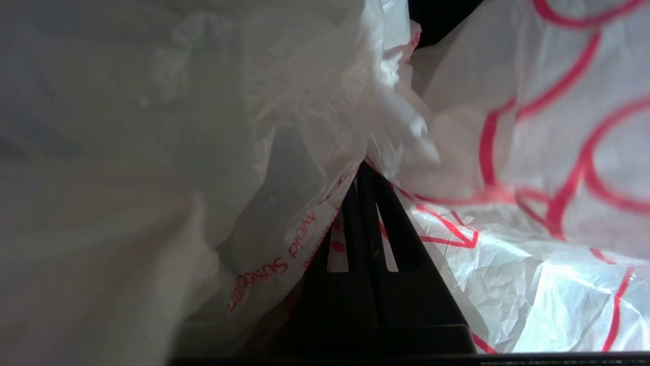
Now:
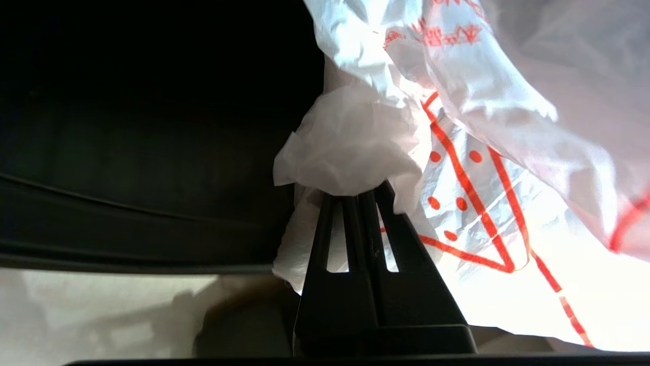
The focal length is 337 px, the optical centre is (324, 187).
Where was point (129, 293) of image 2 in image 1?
out of view
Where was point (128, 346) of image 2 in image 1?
out of view
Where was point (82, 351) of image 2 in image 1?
out of view
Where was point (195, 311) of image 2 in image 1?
out of view
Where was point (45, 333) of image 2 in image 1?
out of view
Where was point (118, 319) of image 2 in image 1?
out of view
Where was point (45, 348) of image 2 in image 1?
out of view
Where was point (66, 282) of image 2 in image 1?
out of view
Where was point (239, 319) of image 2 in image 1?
out of view
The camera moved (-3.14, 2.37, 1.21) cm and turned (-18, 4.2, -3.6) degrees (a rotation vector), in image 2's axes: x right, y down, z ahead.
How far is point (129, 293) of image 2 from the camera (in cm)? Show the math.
Same point in image 1: out of view, so can't triangulate
Depth by eye ≈ 50.8 cm
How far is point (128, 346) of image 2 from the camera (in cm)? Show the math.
Same point in image 1: out of view, so can't triangulate
Depth by eye ≈ 60.3 cm
